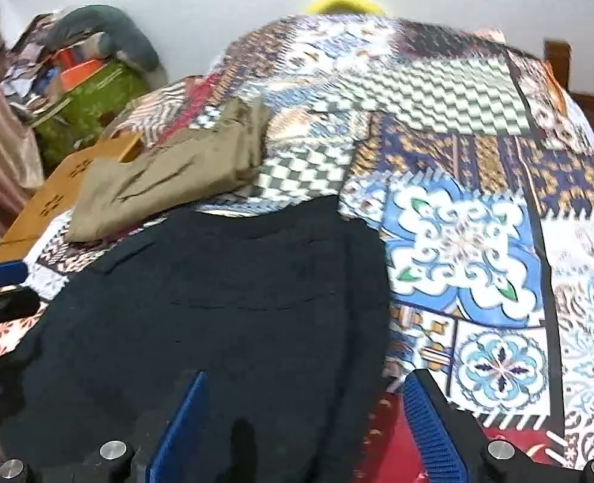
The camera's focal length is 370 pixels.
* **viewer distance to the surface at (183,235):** 252 mm
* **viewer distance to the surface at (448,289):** 246 mm
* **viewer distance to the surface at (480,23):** 1169 mm
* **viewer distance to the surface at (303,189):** 358 mm
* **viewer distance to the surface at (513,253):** 245 mm
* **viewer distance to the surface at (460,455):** 65 mm
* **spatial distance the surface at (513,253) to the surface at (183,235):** 241 mm
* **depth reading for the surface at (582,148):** 313 mm
